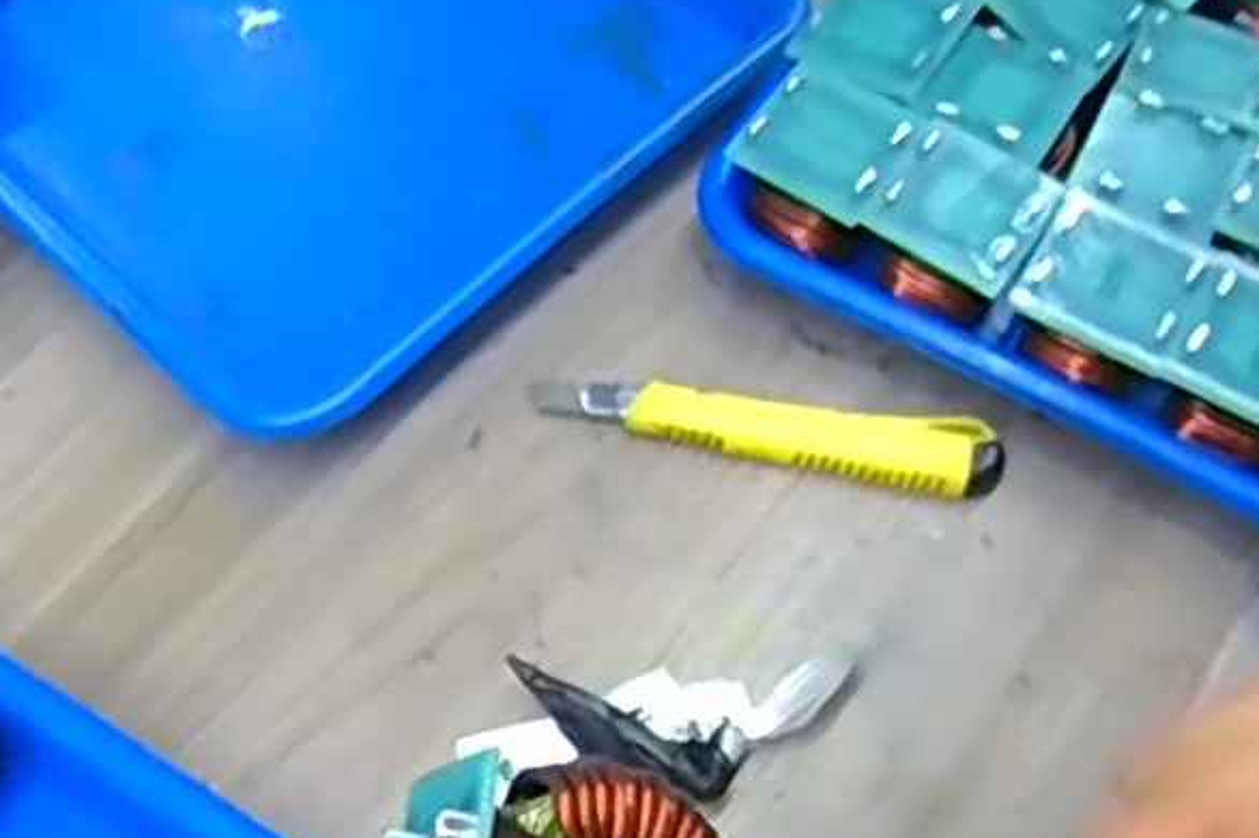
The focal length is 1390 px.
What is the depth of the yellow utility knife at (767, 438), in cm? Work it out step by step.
Edges: (535, 408), (1004, 462)
True size across the view: about 14.2 cm
Size in the image = sqrt((1004 - 535)^2 + (462 - 408)^2) = 472 px
Distance = focal length * true size / size in the image = 1390 * 14.2 / 472 = 41.8 cm
